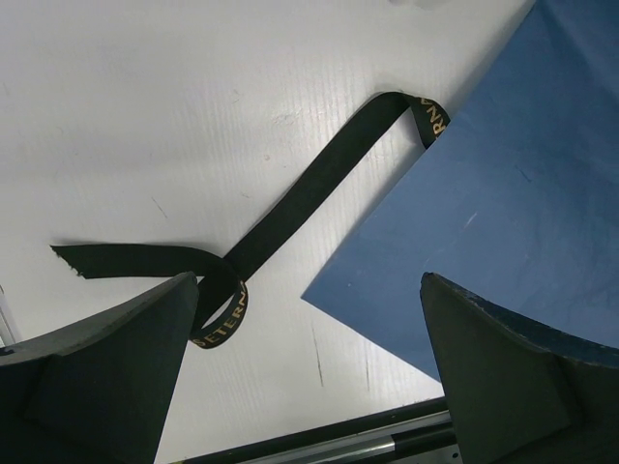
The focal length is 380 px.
Can you tell how far pixel (313,364) is from the camera?
=> around 31.2 cm
From the viewpoint of this shot, is pixel (392,364) under 50 cm away?
=> yes
Could you tell me how far apart pixel (313,364) and pixel (392,364) really are?
=> around 6.9 cm
Quick one: pixel (29,334) or pixel (73,361), which is farther out from the camera?
=> pixel (29,334)
Of pixel (593,58) and pixel (496,397), which one is farther from the camera?
=> pixel (593,58)
Looking at this photo, what's the depth of pixel (276,284)?
=> around 28.4 cm
What's the 3D distance pixel (73,361) to pixel (276,284)?
=> around 21.3 cm
